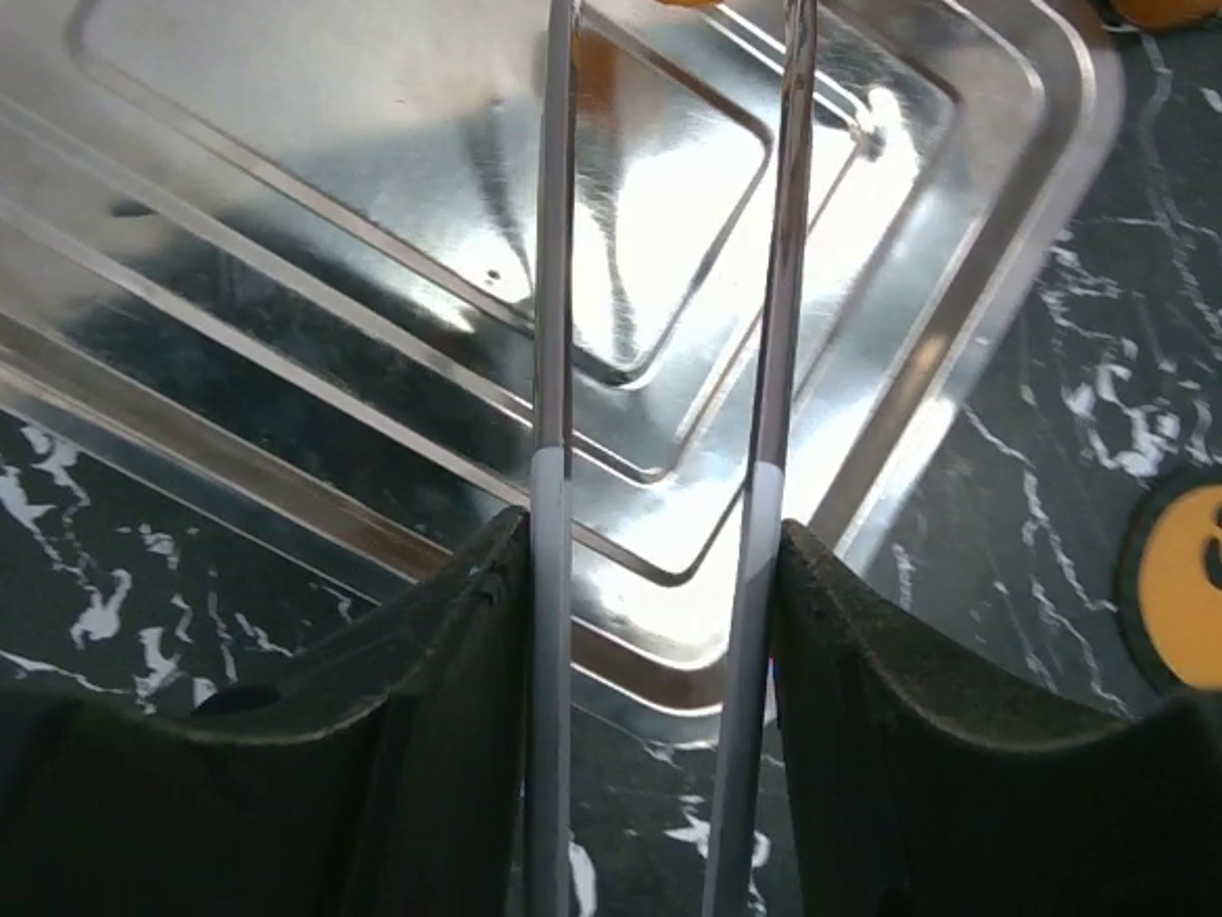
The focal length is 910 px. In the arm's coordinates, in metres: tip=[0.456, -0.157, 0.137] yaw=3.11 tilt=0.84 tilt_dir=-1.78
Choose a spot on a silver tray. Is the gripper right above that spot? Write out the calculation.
Silver tray: pixel (170, 122)
Spot straight below the gripper: (580, 461)
Offset right in the picture ~ -0.109 m
Offset up in the picture ~ 0.092 m
Picture right, in the arm's axes = (cos(yaw), sin(yaw)) = (cos(3.11), sin(3.11)) = (-1.000, 0.032)
Picture up, in the arm's axes = (-sin(yaw), cos(yaw)) = (-0.032, -1.000)
Move = offset right * picture right + offset up * picture up = -0.109 * (-1.000, 0.032) + 0.092 * (-0.032, -1.000) = (0.106, -0.095) m
Target = tip + move = (0.456, -0.157) + (0.106, -0.095) = (0.562, -0.252) m
Distance to move = sqrt(0.106**2 + (-0.095)**2) = 0.142 m
Lined up (within 0.02 m)? 0.142 >= 0.02, so no
